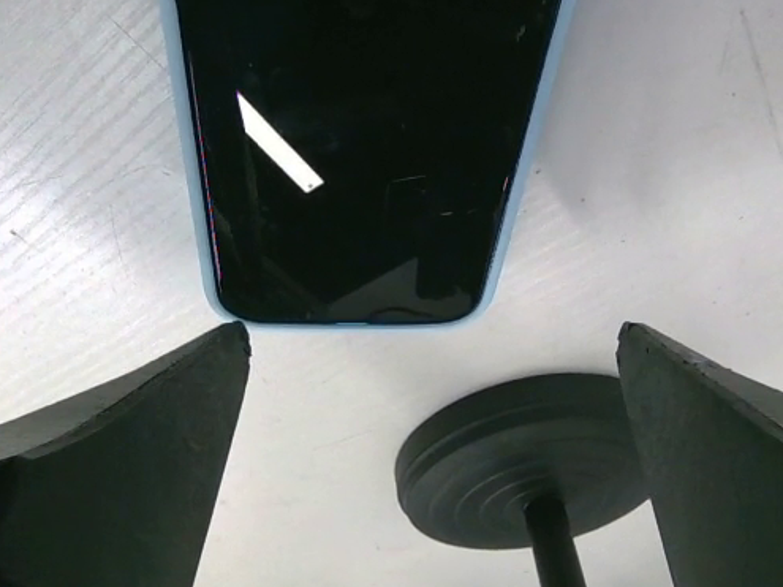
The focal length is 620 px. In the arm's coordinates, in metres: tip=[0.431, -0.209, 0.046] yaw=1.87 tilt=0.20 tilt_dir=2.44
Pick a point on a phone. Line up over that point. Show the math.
Phone: pixel (366, 24)
Going straight down, the gripper lands at: (419, 276)
Offset right in the picture ≈ -0.007 m
Offset up in the picture ≈ 0.065 m
Picture right, in the arm's axes = (cos(yaw), sin(yaw)) = (cos(1.87), sin(1.87)) = (-0.295, 0.956)
Picture up, in the arm's axes = (-sin(yaw), cos(yaw)) = (-0.956, -0.295)
Move = offset right * picture right + offset up * picture up = -0.007 * (-0.295, 0.956) + 0.065 * (-0.956, -0.295) = (-0.060, -0.026) m
New position = tip + move = (0.431, -0.209) + (-0.060, -0.026) = (0.371, -0.235) m
Length of the move = sqrt((-0.060)^2 + (-0.026)^2) = 0.065 m
Lined up already (within 0.02 m)? 0.065 >= 0.02, so no
